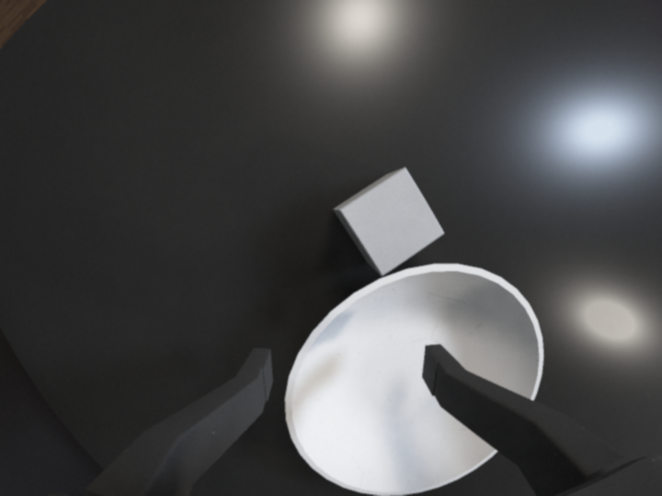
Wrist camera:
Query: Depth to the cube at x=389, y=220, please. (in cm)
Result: 13.2 cm.
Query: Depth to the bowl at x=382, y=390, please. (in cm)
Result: 17.3 cm.
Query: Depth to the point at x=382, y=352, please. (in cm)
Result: 17.0 cm.
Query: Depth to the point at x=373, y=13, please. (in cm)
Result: 15.0 cm.
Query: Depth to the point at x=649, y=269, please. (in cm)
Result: 18.6 cm.
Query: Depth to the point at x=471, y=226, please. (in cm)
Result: 16.9 cm.
